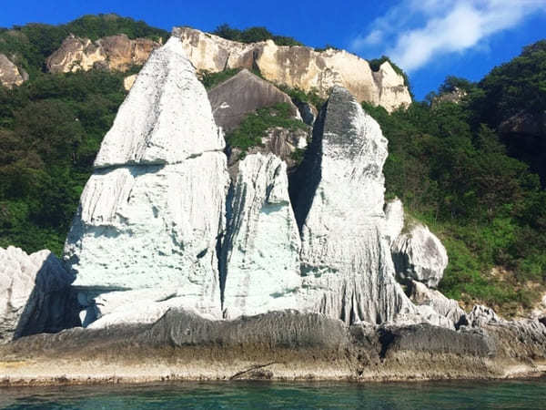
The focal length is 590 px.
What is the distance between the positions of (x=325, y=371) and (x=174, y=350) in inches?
129

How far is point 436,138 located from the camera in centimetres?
2900

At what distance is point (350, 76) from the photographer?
41125 mm

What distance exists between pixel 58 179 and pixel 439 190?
633 inches

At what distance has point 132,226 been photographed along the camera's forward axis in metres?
14.7

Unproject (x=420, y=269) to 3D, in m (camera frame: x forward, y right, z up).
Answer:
(18.78, 4.75, -2.06)

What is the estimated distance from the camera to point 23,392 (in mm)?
10875

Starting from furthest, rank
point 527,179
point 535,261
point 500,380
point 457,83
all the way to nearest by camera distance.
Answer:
point 457,83 > point 527,179 > point 535,261 > point 500,380

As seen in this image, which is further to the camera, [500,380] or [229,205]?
[229,205]

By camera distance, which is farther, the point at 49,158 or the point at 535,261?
the point at 49,158

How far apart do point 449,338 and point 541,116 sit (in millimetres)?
18516

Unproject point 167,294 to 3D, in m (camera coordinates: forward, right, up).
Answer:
(14.86, -2.67, -2.28)

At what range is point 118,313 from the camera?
1411cm

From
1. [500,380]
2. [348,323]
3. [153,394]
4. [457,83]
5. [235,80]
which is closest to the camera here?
[153,394]

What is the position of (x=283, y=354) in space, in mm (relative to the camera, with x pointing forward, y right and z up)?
(12719, 227, -3253)

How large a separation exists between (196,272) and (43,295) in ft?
13.3

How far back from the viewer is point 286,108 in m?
29.8

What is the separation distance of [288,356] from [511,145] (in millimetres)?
21126

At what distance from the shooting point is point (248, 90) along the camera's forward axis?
3041 centimetres

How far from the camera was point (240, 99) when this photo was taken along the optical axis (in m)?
29.8

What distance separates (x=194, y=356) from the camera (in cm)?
1252

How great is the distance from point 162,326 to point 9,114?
21.6 meters

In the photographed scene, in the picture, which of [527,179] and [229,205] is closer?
[229,205]
